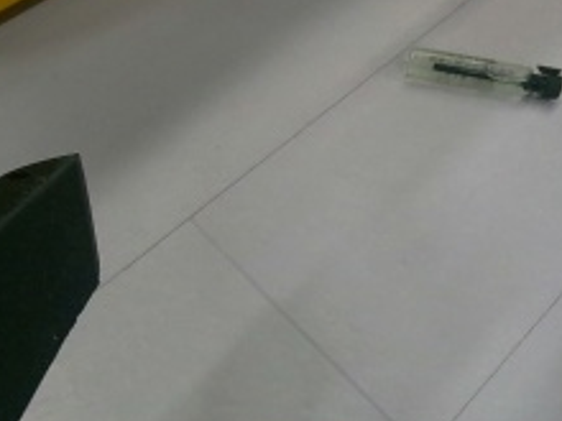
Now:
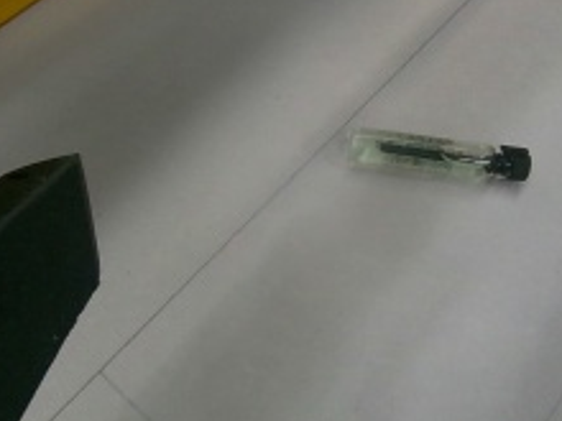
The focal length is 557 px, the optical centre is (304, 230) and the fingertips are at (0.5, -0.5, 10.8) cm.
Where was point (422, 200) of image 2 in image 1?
[467, 113]
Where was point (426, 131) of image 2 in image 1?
[474, 52]
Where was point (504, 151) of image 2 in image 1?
[541, 72]
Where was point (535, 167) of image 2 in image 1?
out of view
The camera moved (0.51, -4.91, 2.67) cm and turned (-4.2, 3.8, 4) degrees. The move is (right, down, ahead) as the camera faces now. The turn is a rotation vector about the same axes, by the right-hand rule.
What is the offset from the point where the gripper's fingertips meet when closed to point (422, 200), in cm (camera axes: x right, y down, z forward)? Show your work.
In image 1: (467, 113)
Lens distortion: small
With the camera's turn undone = (467, 113) rotated by (4.2, -3.8, -4) degrees = (420, 62)
Shift in y = 62 - 200 = -138 px
Pixels from centre = 62 - 230 = -168 px
Depth = (focal length × move down - pixels from centre × move ahead) / shift = (557 × (-4.91) - (-168) × 2.67) / (-138) = (-2734.87 - (-448.56)) / (-138) = -2286.31 / (-138) = 16.6 cm
Right of the camera = (x - centre x) × depth / focal length = (422 - 304) × 16.6 / 557 = 3.5 cm
Down from the camera = (y - centre y) × depth / focal length = (200 - 230) × 16.6 / 557 = -0.9 cm
Offset = (right, down, depth) - fingertips = (3.5, -0.9, 16.6) - (0.5, -0.5, 10.8) = (3.0, -0.4, 5.8) cm
If I closed now, would that point be between the fingertips? no
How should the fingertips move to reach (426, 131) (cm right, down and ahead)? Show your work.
In image 1: (474, 52)
Lens distortion: small
With the camera's turn undone = (474, 52) rotated by (4.2, -3.8, -4) degrees = (424, -1)
Shift in y = -1 - 131 = -132 px
Pixels from centre = -1 - 230 = -231 px
Depth = (focal length × move down - pixels from centre × move ahead) / shift = (557 × (-4.91) - (-231) × 2.67) / (-132) = (-2734.87 - (-616.77)) / (-132) = -2118.1 / (-132) = 16.0 cm
Right of the camera = (x - centre x) × depth / focal length = (426 - 304) × 16.0 / 557 = 3.5 cm
Down from the camera = (y - centre y) × depth / focal length = (131 - 230) × 16.0 / 557 = -2.8 cm
Offset = (right, down, depth) - fingertips = (3.5, -2.8, 16.0) - (0.5, -0.5, 10.8) = (3.0, -2.3, 5.2) cm
If I closed now, would that point be between the fingertips? no
